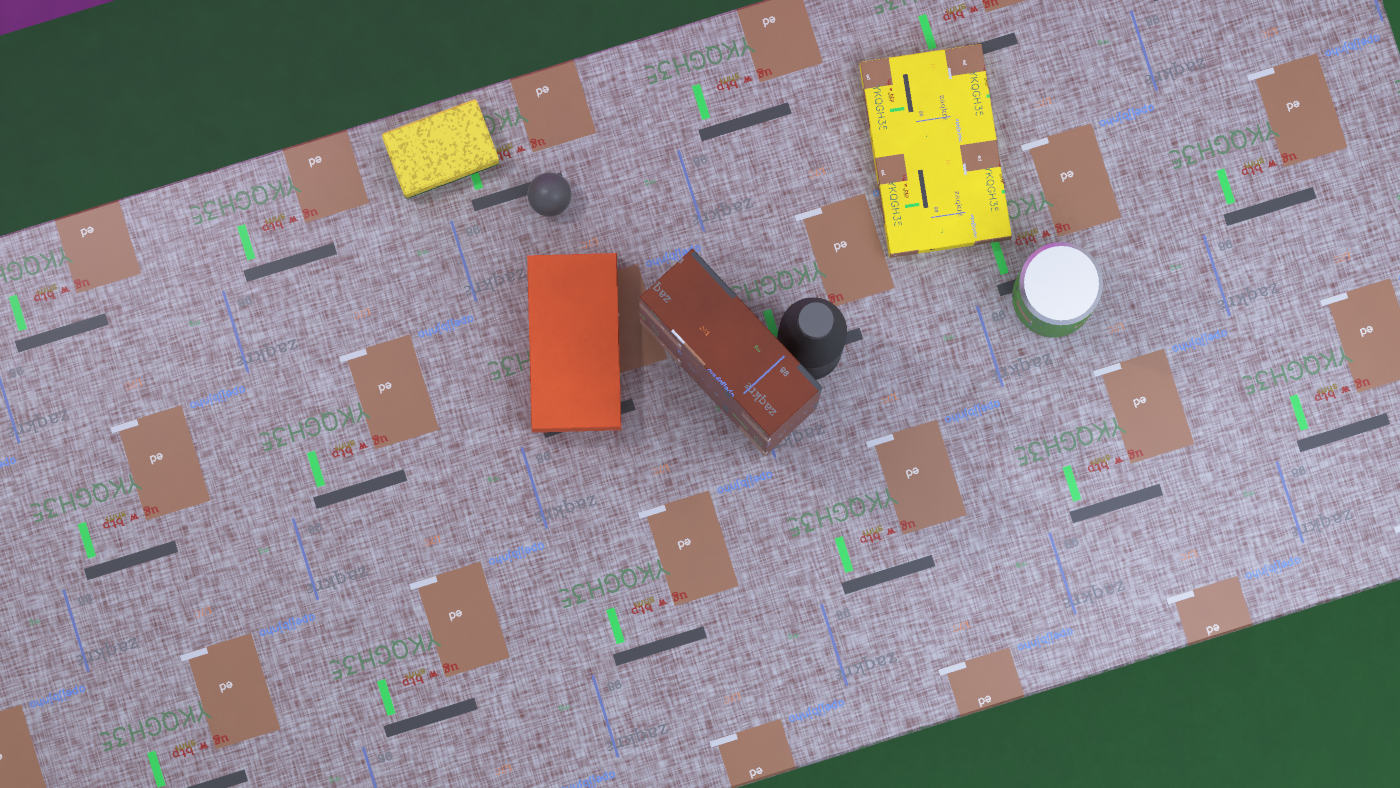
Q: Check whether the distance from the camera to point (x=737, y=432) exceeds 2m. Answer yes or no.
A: Yes.
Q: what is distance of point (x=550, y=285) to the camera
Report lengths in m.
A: Its depth is about 5.14m.
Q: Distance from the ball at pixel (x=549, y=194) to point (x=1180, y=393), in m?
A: Just about 0.60m.
